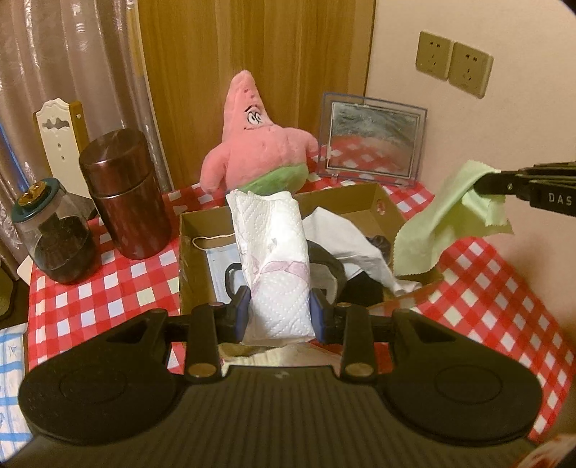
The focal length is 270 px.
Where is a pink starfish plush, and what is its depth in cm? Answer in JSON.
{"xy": [261, 156], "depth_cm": 41.1}
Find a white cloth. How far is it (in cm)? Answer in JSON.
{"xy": [270, 241], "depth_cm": 17.4}
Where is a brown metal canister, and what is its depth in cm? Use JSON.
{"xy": [117, 168], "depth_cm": 30.3}
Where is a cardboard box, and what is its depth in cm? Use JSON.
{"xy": [364, 203], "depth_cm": 47.3}
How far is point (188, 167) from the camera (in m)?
0.518
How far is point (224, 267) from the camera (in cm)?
39.4
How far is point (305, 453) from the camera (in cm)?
3.6
